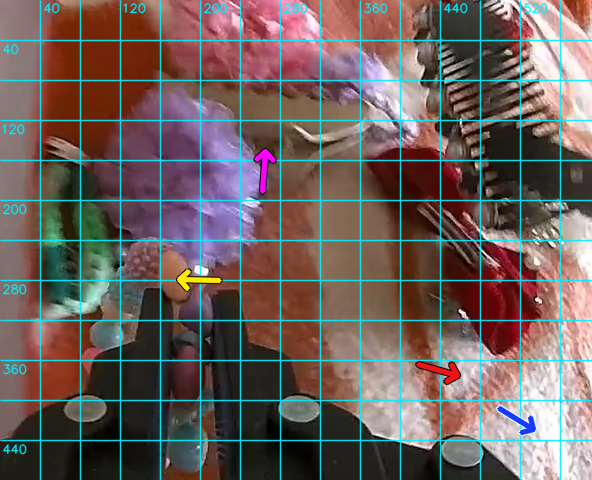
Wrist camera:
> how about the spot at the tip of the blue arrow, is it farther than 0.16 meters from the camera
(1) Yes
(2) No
(1) Yes
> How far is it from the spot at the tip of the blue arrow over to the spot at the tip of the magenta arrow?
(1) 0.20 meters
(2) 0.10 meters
(1) 0.20 meters
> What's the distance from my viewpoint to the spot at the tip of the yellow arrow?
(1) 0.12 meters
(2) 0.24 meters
(1) 0.12 meters
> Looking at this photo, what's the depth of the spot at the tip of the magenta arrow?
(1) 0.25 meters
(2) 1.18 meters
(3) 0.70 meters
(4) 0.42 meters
(1) 0.25 meters
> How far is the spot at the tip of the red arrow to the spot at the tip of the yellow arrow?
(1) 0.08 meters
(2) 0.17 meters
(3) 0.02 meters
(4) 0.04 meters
(2) 0.17 meters
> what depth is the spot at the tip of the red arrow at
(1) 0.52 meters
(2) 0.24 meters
(2) 0.24 meters
